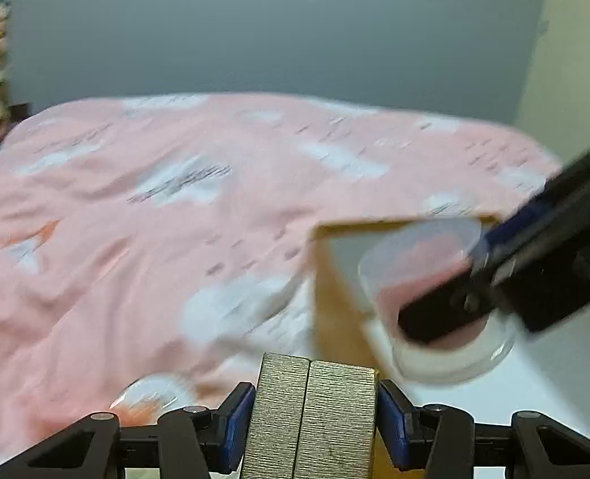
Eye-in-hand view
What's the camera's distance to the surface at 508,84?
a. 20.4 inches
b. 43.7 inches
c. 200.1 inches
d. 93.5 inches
d
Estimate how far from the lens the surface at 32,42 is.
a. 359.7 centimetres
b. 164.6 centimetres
b
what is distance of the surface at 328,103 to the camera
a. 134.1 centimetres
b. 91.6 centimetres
a
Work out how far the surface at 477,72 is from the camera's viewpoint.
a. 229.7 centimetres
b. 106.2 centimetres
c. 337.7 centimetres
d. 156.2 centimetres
a
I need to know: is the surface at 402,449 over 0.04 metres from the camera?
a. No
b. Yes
b
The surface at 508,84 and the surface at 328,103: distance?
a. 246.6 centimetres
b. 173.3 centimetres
b
